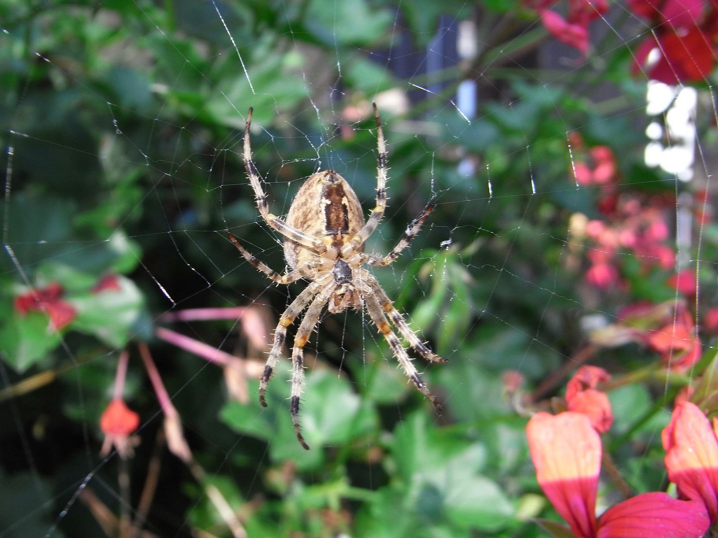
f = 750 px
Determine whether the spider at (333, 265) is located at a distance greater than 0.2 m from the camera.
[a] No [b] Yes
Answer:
a
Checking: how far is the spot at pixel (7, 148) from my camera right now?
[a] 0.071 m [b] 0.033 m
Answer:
a
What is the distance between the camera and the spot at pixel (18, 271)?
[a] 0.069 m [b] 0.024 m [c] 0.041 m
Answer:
a
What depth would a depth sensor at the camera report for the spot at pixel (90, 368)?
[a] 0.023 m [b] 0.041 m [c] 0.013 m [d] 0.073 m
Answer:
d
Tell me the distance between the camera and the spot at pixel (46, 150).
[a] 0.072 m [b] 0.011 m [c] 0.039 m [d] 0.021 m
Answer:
a
